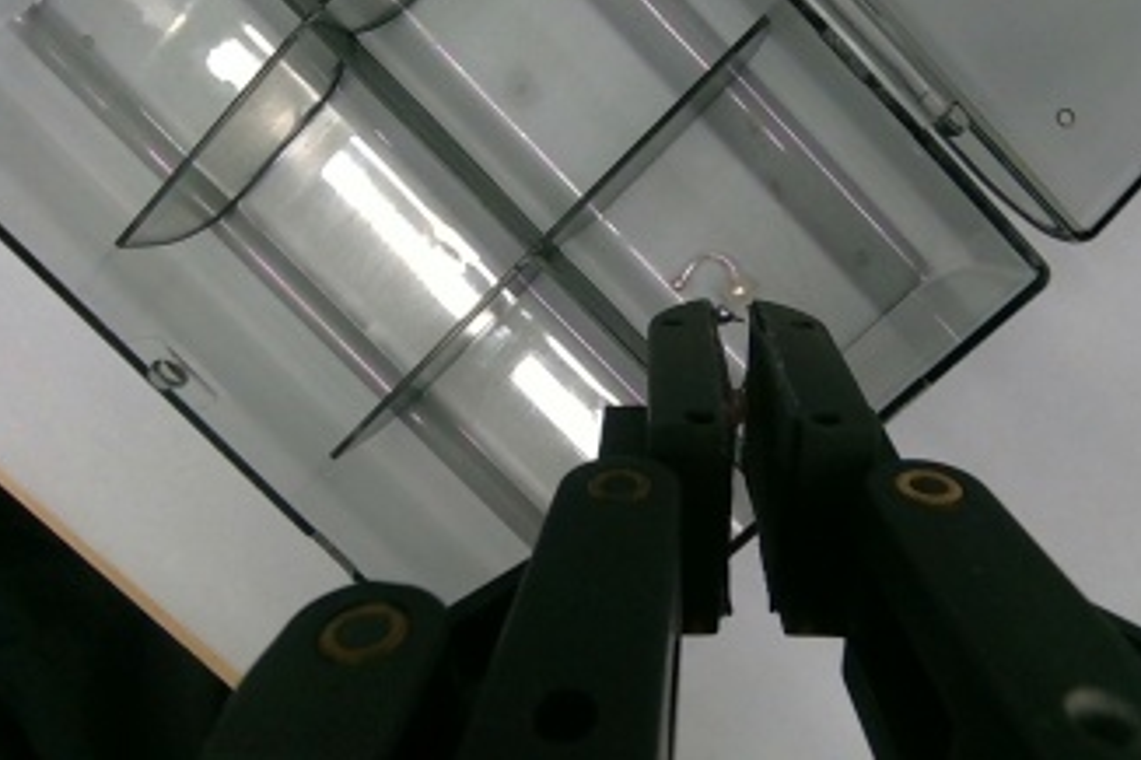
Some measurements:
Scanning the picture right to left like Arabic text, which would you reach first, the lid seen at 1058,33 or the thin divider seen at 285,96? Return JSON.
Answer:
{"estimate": "the lid"}
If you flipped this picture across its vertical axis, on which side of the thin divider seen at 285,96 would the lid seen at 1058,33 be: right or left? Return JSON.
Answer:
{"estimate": "left"}
